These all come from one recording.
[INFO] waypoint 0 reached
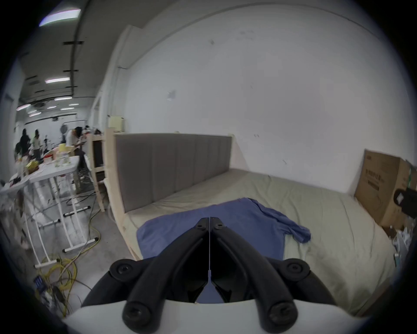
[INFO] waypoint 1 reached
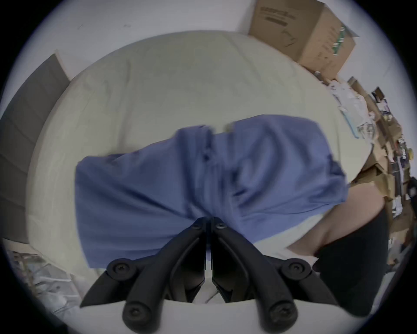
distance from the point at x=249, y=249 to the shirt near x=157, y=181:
12.5 cm
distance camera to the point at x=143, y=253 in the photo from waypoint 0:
30.9 cm
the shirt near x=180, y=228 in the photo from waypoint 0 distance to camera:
42.2 cm
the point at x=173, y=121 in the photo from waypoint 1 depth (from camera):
19.1 cm
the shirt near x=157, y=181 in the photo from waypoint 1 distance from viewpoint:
14.4 cm
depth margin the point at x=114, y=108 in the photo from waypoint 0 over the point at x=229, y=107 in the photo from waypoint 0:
169.5 cm
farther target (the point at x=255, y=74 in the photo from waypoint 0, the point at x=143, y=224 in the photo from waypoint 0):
the point at x=255, y=74 in the photo from waypoint 0
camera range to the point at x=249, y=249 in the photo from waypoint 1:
5.9 cm
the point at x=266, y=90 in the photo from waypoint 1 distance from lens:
23.9 cm
